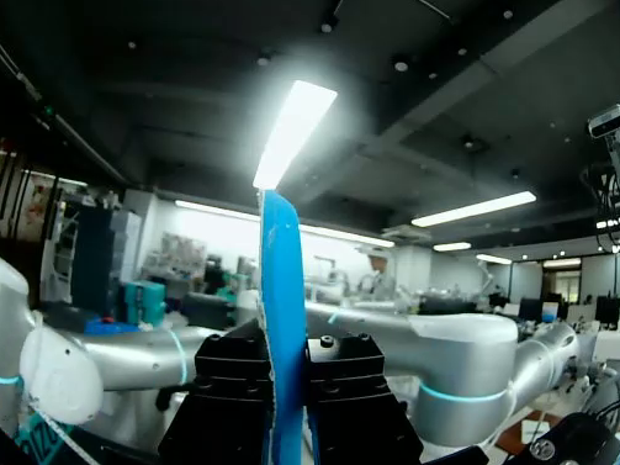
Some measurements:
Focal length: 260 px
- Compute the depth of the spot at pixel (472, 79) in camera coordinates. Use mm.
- Estimated at 1273 mm.
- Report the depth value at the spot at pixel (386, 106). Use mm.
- Estimated at 2297 mm.
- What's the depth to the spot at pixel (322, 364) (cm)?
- The depth is 7.8 cm.
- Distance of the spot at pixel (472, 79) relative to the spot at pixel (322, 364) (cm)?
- About 193.8 cm, straight-line.
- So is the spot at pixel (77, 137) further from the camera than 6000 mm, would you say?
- no
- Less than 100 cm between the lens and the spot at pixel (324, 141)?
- no
